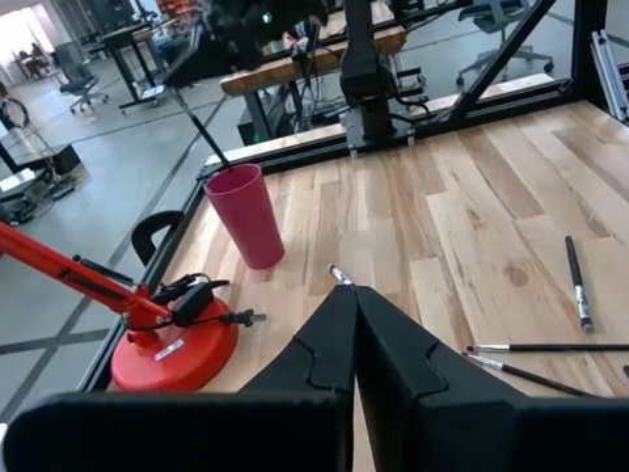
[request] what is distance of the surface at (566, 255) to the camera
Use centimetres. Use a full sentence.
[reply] The camera is separated from the surface at (566, 255) by 46.1 centimetres.
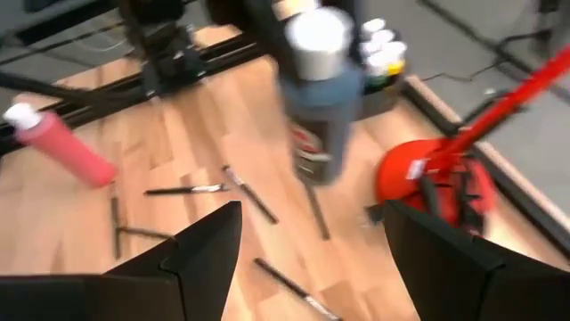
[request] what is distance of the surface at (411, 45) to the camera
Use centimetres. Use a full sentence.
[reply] The camera is separated from the surface at (411, 45) by 185.3 centimetres.
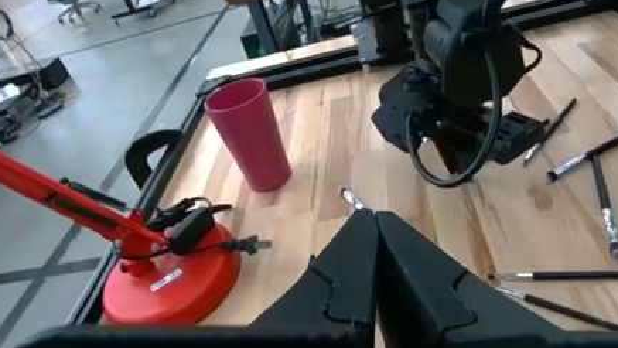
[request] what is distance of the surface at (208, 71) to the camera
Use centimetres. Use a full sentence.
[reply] The camera is separated from the surface at (208, 71) by 347.4 centimetres.
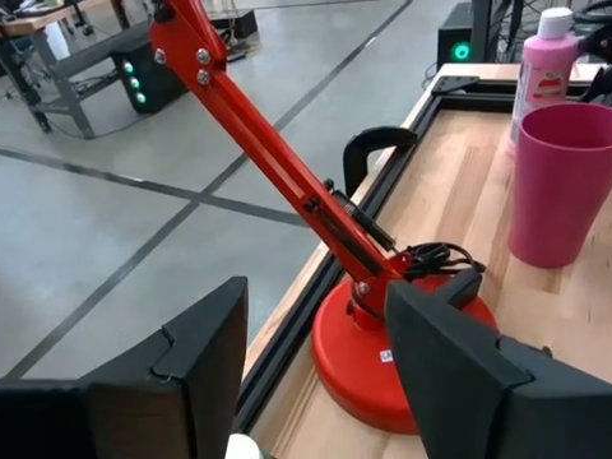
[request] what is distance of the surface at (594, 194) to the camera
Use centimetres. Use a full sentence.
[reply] The camera is separated from the surface at (594, 194) by 33.0 centimetres.
